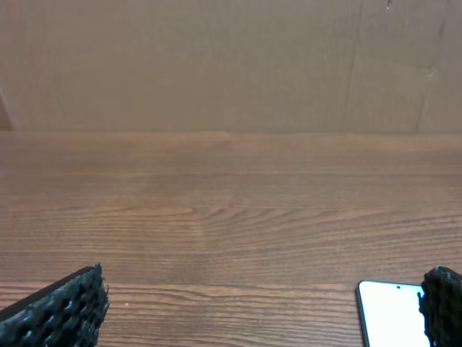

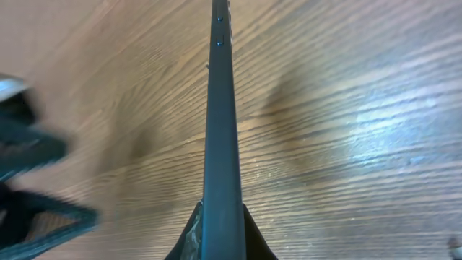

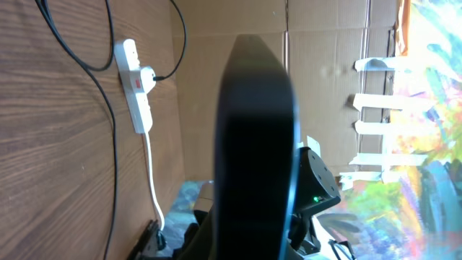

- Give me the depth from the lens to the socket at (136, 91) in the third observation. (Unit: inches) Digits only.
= 19.0
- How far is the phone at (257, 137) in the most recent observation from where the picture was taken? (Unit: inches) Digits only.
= 1.9
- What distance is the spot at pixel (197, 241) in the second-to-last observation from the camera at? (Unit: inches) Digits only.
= 2.5
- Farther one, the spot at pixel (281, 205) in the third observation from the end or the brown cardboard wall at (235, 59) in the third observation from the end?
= brown cardboard wall at (235, 59) in the third observation from the end
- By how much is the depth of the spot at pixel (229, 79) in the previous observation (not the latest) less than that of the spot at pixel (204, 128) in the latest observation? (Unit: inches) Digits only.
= 34.9
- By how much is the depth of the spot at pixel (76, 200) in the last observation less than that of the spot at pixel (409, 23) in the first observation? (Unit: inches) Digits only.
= 6.5
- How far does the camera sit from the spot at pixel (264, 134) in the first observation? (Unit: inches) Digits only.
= 23.9
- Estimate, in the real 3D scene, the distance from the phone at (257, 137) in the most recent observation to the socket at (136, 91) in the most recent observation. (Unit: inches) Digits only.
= 19.2
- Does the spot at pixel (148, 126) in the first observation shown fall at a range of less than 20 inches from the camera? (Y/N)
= N
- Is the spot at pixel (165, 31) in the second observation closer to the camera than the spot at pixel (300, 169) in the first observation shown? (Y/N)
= Y
